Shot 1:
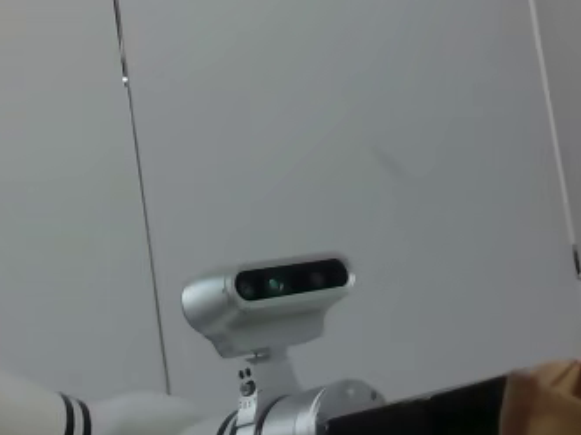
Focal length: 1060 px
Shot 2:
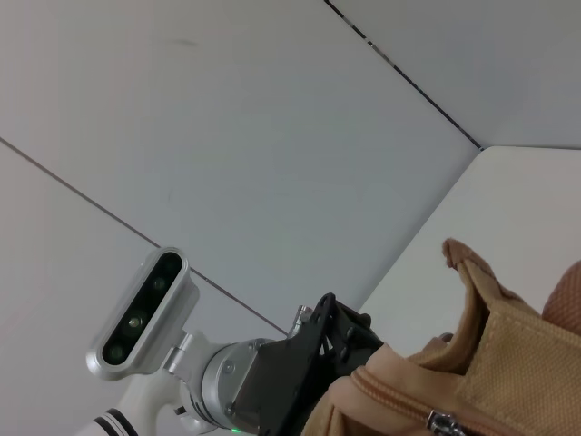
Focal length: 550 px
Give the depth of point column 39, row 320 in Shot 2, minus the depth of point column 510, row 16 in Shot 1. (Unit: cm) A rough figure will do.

-31 centimeters

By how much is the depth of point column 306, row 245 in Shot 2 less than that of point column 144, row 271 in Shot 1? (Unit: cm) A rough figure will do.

13 centimeters

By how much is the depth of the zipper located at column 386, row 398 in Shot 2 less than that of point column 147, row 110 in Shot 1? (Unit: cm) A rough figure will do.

76 centimeters

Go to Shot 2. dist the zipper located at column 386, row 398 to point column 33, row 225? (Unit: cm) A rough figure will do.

~63 centimeters

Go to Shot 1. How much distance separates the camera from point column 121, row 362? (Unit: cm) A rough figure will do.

~92 centimeters

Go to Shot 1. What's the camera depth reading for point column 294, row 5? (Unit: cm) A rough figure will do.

~99 centimeters

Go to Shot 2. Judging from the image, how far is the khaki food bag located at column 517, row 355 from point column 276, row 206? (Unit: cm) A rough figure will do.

~62 centimeters

